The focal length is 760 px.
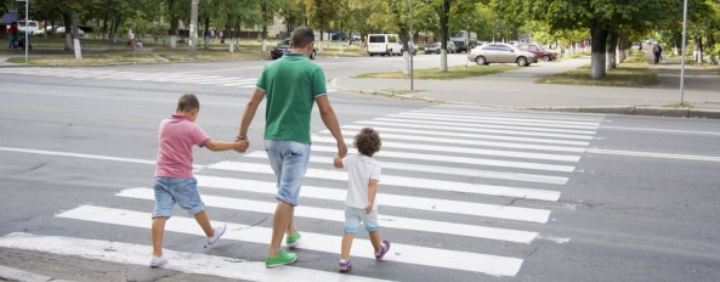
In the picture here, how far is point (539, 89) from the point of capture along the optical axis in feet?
84.1

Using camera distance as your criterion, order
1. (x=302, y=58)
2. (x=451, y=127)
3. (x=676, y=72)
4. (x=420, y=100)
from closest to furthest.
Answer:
(x=302, y=58) → (x=451, y=127) → (x=420, y=100) → (x=676, y=72)

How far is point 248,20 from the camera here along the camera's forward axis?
56983 mm

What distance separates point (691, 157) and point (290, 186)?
25.7ft

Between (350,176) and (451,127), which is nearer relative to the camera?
(350,176)

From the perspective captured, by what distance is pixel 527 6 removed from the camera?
1167 inches

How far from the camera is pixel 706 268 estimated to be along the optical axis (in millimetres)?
5841

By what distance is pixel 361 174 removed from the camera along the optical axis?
5.61 metres

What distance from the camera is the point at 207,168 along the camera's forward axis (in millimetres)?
9806

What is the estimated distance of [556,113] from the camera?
1868cm

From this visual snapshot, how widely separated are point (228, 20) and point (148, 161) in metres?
48.7

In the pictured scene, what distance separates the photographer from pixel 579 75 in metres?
34.1

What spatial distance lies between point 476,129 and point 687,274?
880cm

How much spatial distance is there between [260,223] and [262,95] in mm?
1710

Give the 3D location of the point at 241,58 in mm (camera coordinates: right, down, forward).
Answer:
(-7921, -5455, 50448)

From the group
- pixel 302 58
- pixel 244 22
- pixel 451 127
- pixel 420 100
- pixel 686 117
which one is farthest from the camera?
pixel 244 22

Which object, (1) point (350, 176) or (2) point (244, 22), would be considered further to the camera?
(2) point (244, 22)

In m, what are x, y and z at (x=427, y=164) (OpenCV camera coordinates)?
(0.92, 0.32, 10.26)

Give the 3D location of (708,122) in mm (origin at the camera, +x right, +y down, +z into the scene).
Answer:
(7875, -425, 17119)

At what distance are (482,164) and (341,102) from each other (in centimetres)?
979

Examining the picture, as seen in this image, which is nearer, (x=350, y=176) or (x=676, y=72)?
(x=350, y=176)

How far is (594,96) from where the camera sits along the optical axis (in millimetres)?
22652

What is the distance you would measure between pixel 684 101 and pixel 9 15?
38.5 m
